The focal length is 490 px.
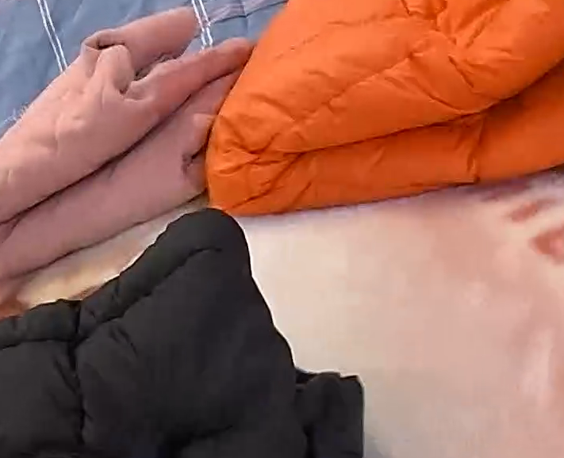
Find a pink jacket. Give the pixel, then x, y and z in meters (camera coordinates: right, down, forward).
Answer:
(87,147), at (-0.124, -0.056, 0.300)

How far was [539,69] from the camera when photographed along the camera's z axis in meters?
0.206

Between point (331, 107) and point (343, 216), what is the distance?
6.1cm

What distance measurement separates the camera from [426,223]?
240 mm

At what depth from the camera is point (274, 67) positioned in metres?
0.273

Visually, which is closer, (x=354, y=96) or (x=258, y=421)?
(x=258, y=421)

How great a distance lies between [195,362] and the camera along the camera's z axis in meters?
0.108

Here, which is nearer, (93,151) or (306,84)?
(306,84)

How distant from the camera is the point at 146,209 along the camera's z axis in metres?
0.326

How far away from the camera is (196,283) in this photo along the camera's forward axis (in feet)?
0.387

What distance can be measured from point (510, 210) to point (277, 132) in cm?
12.4

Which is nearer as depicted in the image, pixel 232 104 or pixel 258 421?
pixel 258 421

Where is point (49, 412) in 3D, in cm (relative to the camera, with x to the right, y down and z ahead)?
(-5.6, 4.3, 10.3)

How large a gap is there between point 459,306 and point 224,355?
0.123 m

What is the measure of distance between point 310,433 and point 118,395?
0.150 ft

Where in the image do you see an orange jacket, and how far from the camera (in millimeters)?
(404,76), 227 millimeters

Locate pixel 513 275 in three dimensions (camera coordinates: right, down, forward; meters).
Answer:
(0.101, 0.017, 0.196)

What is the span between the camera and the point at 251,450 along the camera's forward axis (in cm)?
10.0

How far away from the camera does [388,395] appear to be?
0.178 meters
